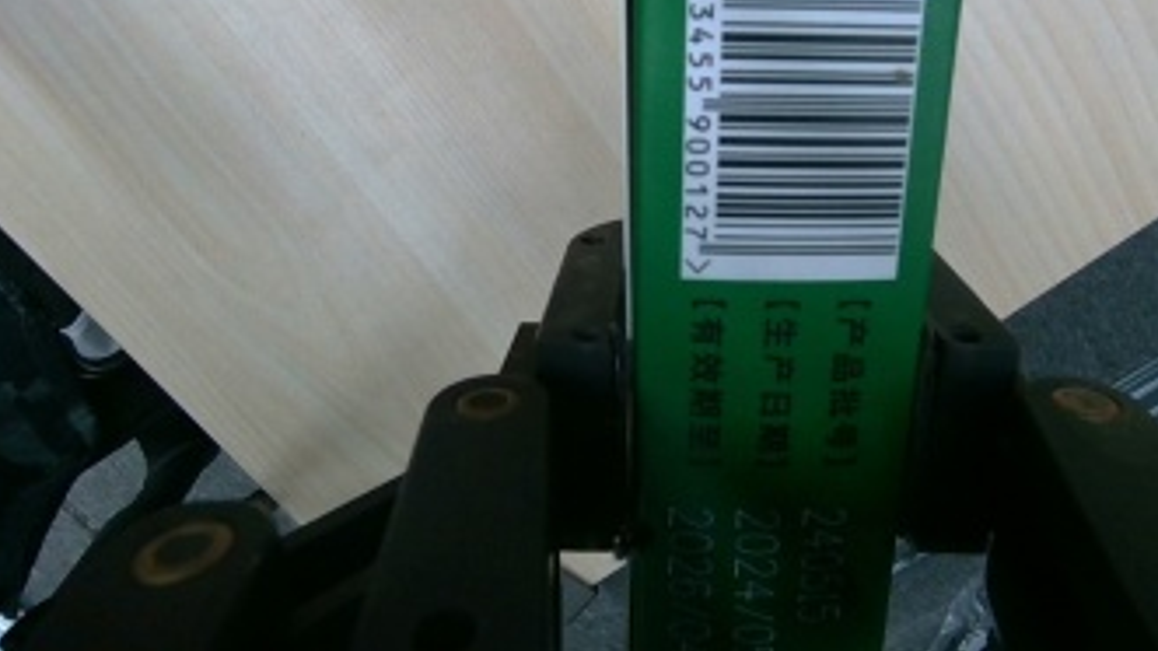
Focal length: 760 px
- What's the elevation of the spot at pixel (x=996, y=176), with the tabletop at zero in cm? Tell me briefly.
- Its height is 0.0 cm.
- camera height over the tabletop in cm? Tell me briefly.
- It's 27.2 cm up.
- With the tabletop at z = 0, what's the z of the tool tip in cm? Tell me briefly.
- The tips are 16.7 cm up.
